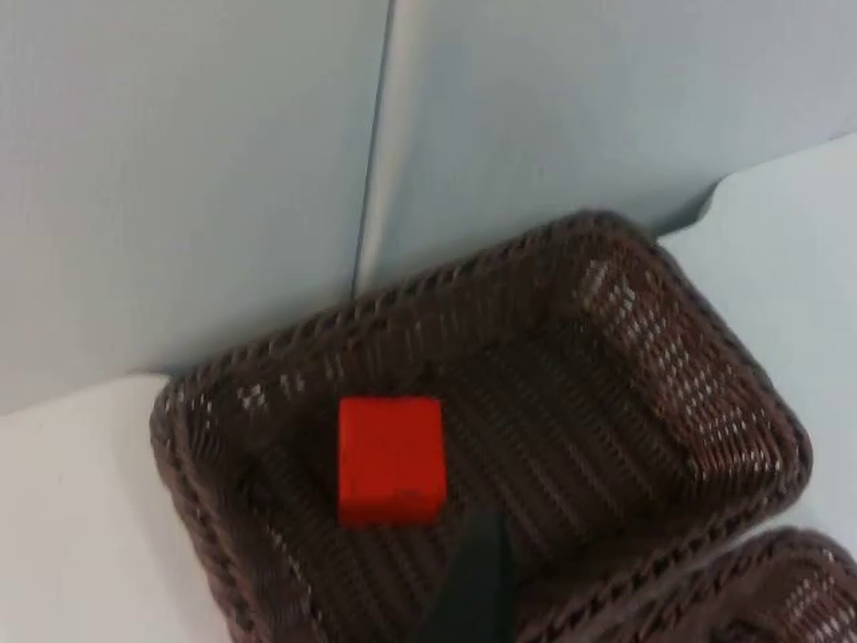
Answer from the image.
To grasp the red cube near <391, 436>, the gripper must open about 4.8 centimetres.
